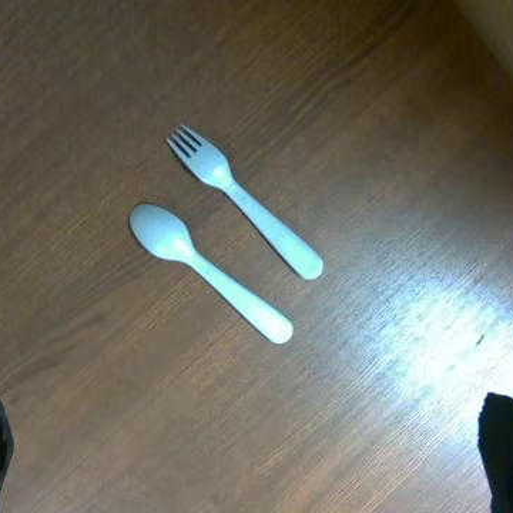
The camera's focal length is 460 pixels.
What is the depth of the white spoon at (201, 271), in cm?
36.7
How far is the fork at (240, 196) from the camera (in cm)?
36.2
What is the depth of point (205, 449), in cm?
38.3
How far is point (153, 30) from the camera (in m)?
0.346
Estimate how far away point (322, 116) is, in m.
0.368
